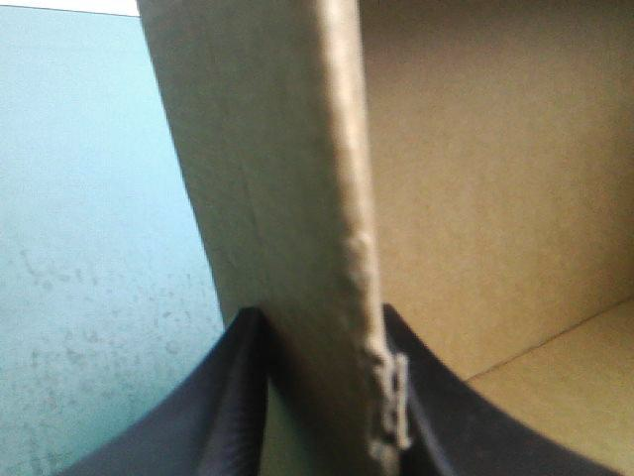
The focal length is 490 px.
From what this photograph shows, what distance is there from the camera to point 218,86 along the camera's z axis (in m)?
0.096

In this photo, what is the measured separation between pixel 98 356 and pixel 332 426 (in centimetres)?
27.7

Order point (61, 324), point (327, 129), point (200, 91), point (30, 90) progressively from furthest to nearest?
1. point (30, 90)
2. point (61, 324)
3. point (200, 91)
4. point (327, 129)

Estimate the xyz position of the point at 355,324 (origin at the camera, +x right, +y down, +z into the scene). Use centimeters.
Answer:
(0.7, 1.8, 7.7)

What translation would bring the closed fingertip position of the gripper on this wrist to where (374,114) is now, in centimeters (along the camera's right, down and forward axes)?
(2.1, -6.7, 5.5)

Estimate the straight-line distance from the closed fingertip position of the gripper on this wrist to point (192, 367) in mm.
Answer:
256

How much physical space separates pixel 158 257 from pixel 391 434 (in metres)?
0.334

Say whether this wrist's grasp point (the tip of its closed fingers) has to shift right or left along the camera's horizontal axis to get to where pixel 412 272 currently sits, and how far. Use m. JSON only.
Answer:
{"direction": "right", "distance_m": 0.039}

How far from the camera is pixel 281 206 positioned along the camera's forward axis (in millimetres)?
87

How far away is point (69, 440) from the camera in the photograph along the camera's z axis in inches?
11.52

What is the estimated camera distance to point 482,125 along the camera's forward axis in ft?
0.637

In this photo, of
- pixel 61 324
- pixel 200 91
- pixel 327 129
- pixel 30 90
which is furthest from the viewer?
pixel 30 90

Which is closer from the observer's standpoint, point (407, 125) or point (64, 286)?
point (407, 125)

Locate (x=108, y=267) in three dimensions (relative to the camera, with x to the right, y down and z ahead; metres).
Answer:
(-0.151, 0.040, 0.364)

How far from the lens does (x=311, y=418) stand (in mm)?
106

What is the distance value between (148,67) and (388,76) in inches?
15.66

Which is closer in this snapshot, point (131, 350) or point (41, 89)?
point (131, 350)

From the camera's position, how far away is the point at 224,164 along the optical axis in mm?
106

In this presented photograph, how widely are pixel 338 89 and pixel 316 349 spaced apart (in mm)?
49

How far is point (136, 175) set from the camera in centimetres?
42.2

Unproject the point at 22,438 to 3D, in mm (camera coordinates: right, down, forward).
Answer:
(-167, 129, 284)

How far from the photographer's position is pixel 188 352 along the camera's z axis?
352mm

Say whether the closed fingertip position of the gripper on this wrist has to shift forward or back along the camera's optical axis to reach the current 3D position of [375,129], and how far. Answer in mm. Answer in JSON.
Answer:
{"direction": "forward", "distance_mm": 57}

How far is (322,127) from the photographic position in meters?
0.068

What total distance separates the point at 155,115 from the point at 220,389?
43.2 centimetres

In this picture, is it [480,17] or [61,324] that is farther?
[61,324]

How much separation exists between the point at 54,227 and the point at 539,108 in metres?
0.330
